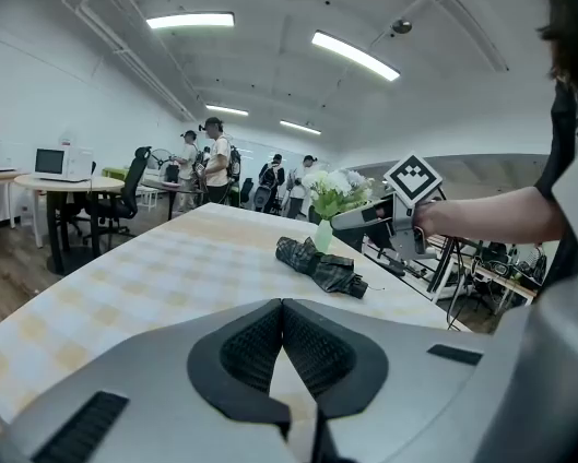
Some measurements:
The camera sees the spot at (x=384, y=146) at a depth of 394 centimeters.
From the lens, the spot at (x=314, y=277) is about 40 centimeters away.
The spot at (x=244, y=85) sits 400 centimeters from the camera.
The z-distance from the camera to the spot at (x=148, y=147) is 147 centimeters.
Seen from the camera, of the spot at (x=162, y=161) and the spot at (x=408, y=144) the further one is the spot at (x=162, y=161).
